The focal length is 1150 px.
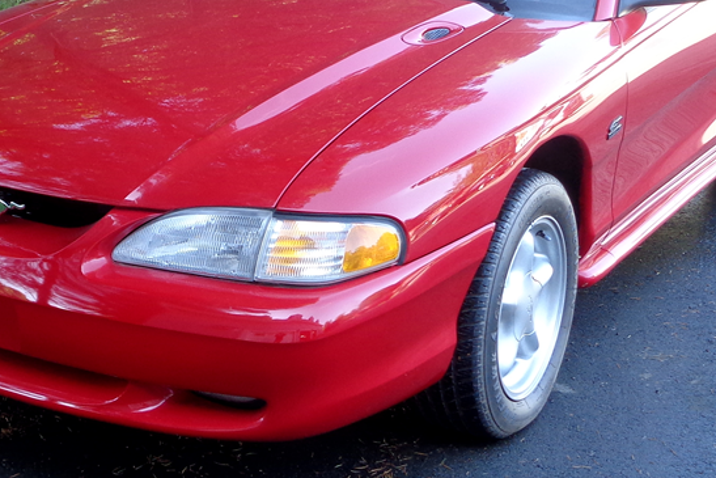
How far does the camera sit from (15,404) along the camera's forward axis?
3.23m

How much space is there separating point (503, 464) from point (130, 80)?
4.72 feet

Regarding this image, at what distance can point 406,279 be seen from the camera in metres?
2.65

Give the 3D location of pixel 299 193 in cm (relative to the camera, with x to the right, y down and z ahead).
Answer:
(-13, -10, 258)

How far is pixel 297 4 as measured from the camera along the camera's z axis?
3529 millimetres

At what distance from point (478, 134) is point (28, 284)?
1159 millimetres

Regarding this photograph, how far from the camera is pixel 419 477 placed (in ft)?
10.1

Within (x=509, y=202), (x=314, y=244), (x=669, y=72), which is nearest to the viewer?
(x=314, y=244)

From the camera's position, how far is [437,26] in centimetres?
335

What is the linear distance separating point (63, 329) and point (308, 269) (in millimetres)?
573

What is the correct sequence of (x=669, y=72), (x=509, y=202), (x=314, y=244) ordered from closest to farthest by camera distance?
(x=314, y=244)
(x=509, y=202)
(x=669, y=72)

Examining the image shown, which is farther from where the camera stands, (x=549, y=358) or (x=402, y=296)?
(x=549, y=358)

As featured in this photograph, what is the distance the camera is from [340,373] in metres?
2.59

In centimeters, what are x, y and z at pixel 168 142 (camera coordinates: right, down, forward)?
(-45, -23, 272)

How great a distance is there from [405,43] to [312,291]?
0.99 meters

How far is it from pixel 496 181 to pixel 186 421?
3.19ft

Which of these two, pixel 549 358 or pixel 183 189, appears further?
pixel 549 358

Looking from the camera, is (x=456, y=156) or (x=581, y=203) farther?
(x=581, y=203)

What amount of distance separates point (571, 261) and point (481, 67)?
2.24ft

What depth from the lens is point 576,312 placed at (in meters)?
4.12

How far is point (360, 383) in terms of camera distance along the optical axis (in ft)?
8.69

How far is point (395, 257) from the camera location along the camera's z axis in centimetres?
264

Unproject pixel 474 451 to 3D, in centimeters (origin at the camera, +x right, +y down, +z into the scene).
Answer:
(32, 58, 321)
